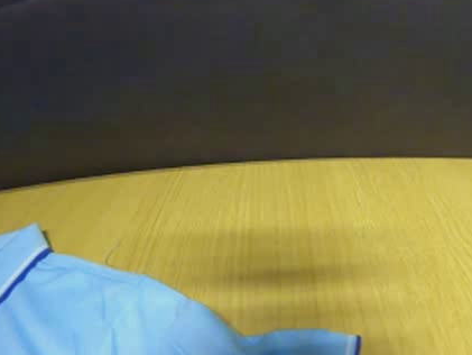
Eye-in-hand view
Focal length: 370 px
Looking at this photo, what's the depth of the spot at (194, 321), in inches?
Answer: roughly 7.4 inches
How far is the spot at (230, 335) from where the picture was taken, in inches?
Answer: roughly 7.1 inches
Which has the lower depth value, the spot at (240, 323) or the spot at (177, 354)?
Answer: the spot at (177, 354)
